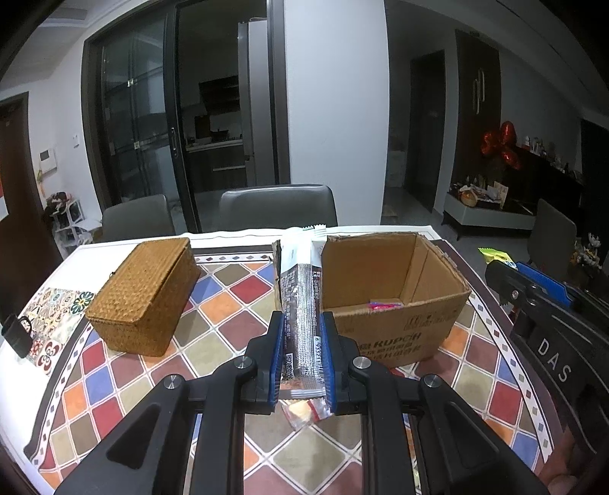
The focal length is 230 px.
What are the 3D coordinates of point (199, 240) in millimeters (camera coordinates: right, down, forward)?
(-309, -57, 659)

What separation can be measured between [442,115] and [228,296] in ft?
9.380

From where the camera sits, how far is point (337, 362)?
77 mm

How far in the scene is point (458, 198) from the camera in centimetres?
192.1

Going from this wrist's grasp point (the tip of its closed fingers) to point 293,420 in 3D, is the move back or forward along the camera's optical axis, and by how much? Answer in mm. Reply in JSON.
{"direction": "forward", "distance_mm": 115}

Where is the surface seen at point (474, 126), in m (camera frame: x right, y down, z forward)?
(1.773, -1.357, 1.619)

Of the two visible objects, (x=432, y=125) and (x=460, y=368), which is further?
(x=432, y=125)

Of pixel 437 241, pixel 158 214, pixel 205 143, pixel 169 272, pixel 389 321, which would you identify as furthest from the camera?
pixel 205 143

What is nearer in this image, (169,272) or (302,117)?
(169,272)

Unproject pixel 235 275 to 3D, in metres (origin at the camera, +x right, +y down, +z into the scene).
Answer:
(-0.147, 0.038, 0.510)

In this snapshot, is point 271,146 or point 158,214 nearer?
point 158,214

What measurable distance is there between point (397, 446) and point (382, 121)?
145.6 cm

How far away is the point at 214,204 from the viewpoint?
2.804 metres

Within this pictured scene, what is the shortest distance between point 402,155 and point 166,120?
310.4 centimetres

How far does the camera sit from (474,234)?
2.064 metres

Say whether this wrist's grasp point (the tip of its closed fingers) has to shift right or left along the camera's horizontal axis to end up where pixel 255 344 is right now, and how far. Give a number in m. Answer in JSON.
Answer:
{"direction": "left", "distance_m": 0.018}

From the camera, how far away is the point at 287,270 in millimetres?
138

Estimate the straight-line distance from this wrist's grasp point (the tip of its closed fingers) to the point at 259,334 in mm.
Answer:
270

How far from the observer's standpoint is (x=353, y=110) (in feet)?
3.631

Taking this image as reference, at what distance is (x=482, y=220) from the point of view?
1.842 meters

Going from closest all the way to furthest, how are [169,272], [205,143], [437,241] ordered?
1. [169,272]
2. [437,241]
3. [205,143]

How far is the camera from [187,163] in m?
1.387

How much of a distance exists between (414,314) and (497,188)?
267.3 centimetres

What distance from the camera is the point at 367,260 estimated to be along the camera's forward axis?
0.358 m

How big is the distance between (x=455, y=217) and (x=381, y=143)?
1.381 meters

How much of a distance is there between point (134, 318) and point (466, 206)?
2.437 metres

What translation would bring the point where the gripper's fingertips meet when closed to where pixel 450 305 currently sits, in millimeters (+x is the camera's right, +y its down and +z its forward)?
(171, 19, 96)
